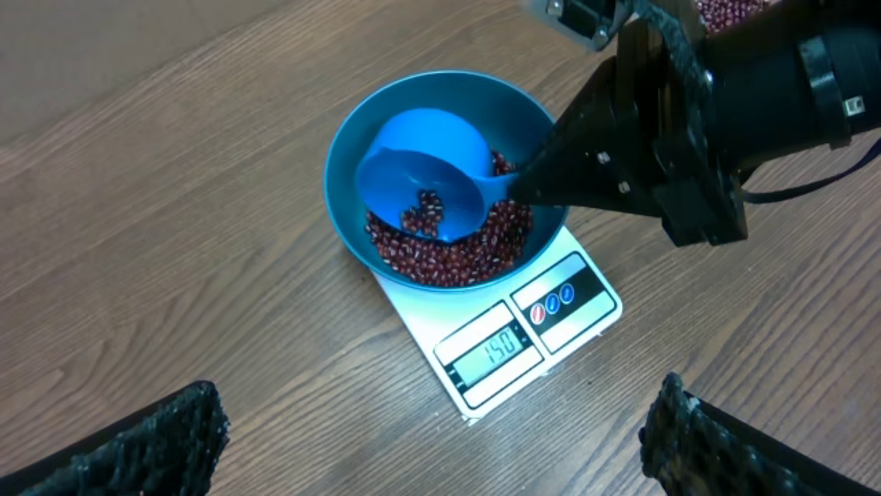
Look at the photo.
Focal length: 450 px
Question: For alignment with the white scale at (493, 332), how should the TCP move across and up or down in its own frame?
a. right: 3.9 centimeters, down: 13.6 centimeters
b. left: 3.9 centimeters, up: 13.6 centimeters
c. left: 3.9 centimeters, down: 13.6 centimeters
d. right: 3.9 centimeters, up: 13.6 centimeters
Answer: a. right: 3.9 centimeters, down: 13.6 centimeters

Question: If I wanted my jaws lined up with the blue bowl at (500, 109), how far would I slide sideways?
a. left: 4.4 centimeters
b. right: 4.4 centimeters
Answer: b. right: 4.4 centimeters

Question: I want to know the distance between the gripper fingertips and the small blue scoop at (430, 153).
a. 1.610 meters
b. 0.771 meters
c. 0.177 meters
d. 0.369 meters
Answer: c. 0.177 meters

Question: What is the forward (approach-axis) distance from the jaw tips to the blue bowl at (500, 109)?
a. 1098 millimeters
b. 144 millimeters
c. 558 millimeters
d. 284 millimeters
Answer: d. 284 millimeters

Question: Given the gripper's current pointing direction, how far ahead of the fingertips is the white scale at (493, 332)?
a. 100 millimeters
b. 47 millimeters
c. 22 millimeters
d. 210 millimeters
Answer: d. 210 millimeters

